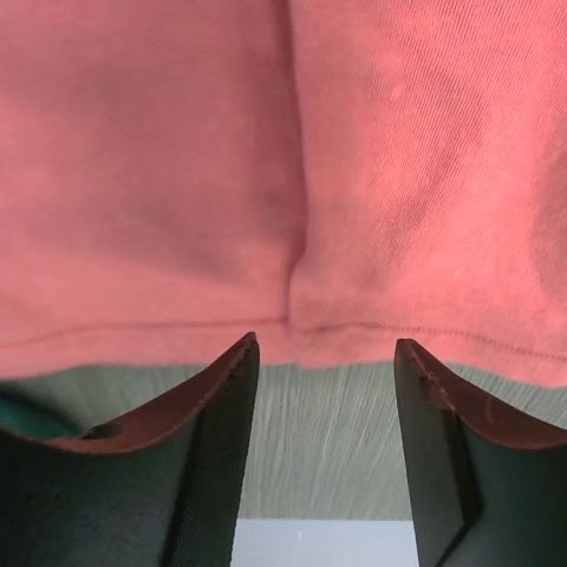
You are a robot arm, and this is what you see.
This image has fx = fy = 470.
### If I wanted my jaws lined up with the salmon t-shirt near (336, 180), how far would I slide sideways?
right 2 millimetres

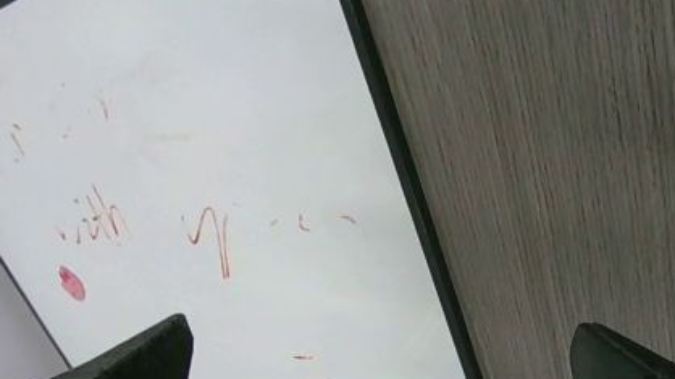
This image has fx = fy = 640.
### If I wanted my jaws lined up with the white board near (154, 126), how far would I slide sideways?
left 117 millimetres

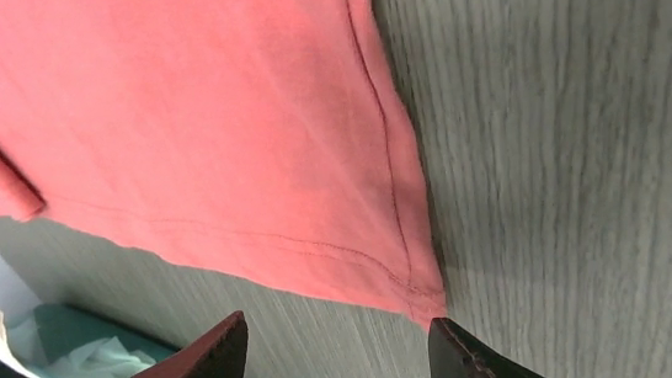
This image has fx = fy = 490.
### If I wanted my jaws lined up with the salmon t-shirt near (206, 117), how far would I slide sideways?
left 50 millimetres

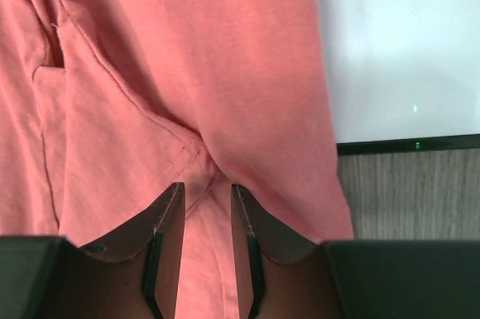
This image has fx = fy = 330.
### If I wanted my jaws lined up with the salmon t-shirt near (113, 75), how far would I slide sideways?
left 41 millimetres

